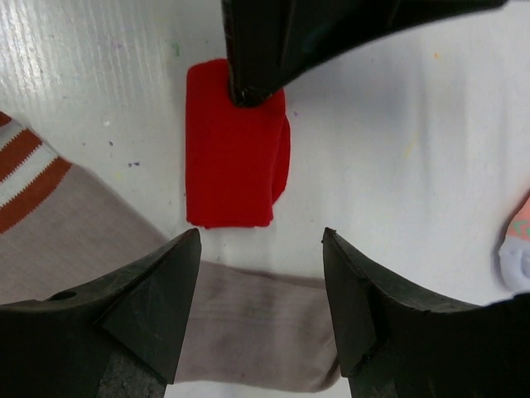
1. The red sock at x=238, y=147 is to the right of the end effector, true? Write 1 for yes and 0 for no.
0
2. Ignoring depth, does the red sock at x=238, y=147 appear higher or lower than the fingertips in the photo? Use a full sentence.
The red sock at x=238, y=147 is higher in the photo.
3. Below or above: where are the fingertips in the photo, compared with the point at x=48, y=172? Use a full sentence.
The fingertips appear below the point at x=48, y=172 in the photo.
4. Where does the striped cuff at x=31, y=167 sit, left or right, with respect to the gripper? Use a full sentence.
Relative to the gripper, the striped cuff at x=31, y=167 is on the left.
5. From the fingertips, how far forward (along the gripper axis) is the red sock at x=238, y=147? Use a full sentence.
The axial distance from the jaws to the red sock at x=238, y=147 is 49 millimeters.
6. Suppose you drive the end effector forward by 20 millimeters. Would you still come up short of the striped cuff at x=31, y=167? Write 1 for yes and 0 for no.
1
